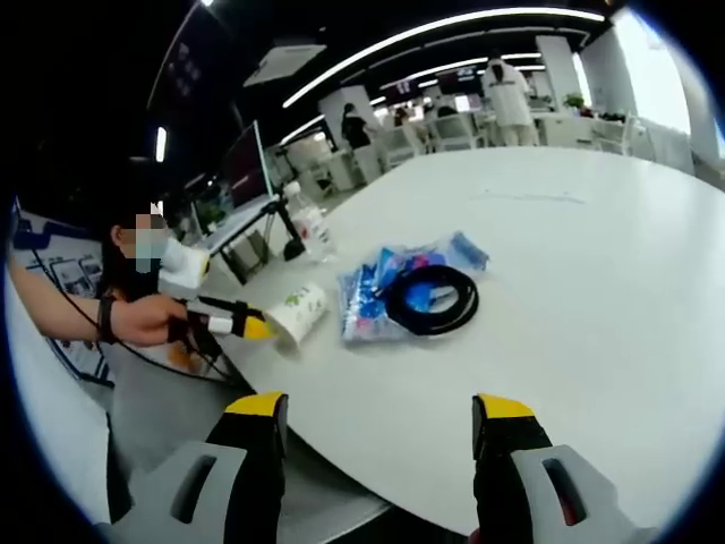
If each object's y is its pixel distance from the top edge of the image, which is nearer zero, the bottle at (306, 215) or the paper cup?
the bottle
With two side-by-side cameras at this spot, which would have the smaller pixel offset between views: the bottle at (306, 215) or the paper cup?
the bottle
